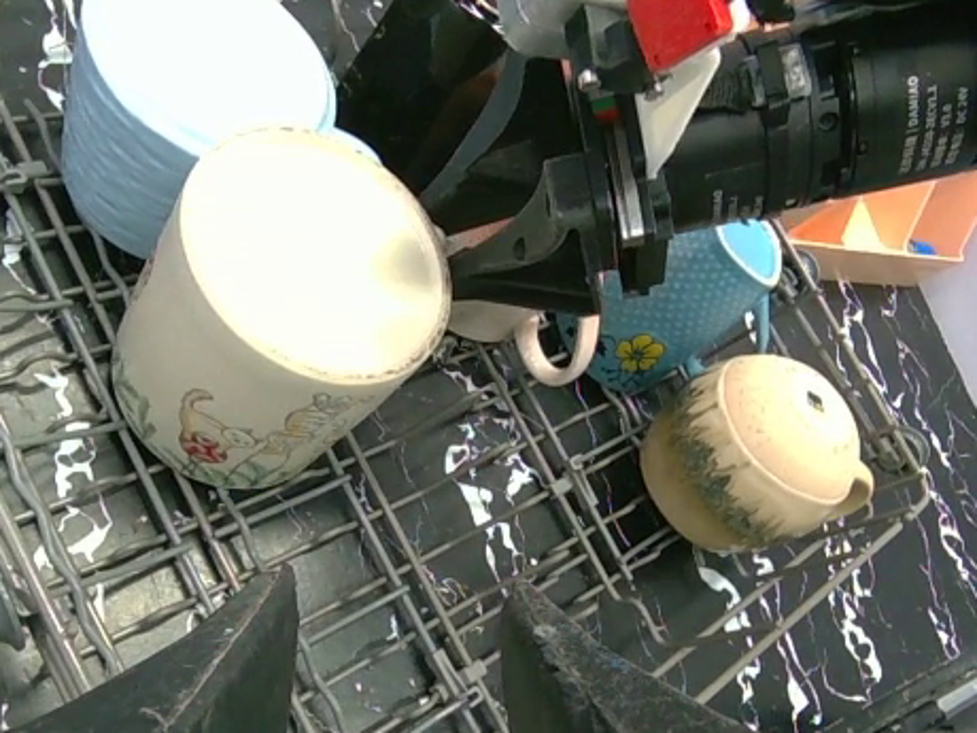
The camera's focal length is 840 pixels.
- Does dragging the cup leftward take it away from the middle of the image?
A) yes B) no
- A
- I want a half-size crop that excludes the cup. Which half do I discard, right or left?
A) left B) right
- A
